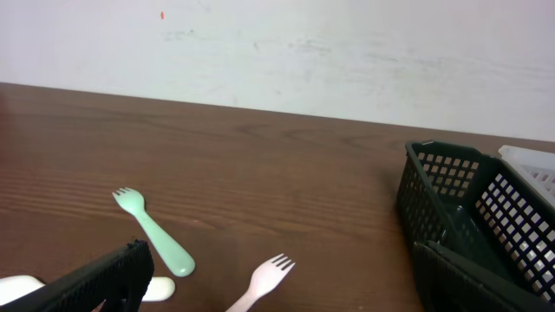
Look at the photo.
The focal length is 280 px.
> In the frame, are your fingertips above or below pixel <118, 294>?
above
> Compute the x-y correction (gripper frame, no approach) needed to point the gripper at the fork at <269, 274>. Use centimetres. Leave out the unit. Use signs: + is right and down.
[-1.0, 14.6]
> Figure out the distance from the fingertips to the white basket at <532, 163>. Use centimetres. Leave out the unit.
44.9
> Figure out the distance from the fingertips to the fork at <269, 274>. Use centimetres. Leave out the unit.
18.9
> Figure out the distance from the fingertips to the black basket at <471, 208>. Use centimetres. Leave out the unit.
39.7
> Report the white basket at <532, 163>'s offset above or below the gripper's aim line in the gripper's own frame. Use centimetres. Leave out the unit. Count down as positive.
10.3
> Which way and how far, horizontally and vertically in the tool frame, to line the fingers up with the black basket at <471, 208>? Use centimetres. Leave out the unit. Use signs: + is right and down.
[26.6, 16.3]
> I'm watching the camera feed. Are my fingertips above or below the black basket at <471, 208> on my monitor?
below
